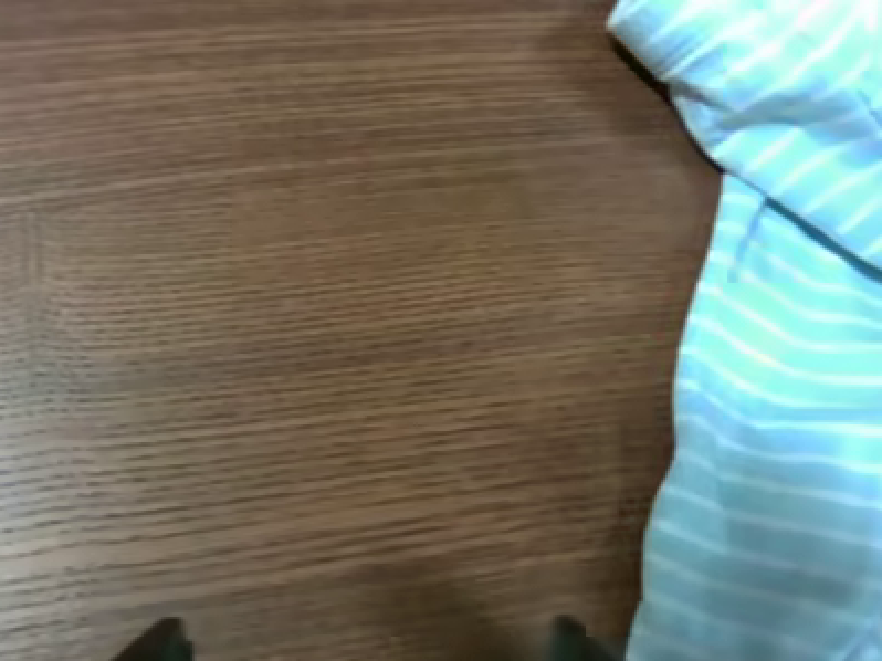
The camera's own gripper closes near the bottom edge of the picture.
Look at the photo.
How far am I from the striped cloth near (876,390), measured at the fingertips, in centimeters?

roughly 18.6 cm

